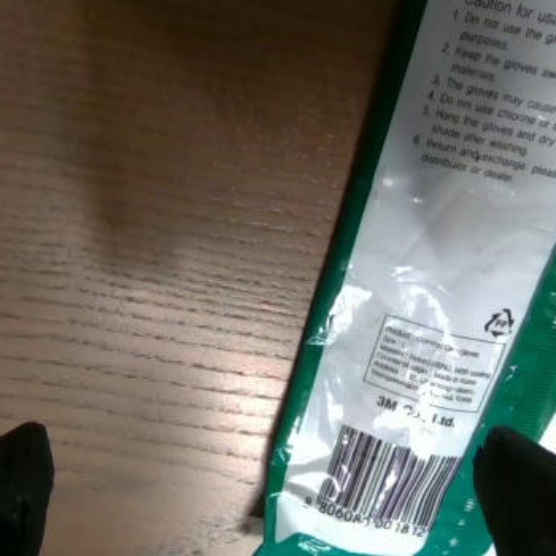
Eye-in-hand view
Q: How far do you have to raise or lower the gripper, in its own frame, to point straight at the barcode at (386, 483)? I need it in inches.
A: down 2.0 in
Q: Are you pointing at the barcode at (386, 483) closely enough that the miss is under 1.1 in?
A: no
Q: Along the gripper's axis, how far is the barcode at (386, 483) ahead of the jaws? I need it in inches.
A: 1.5 in
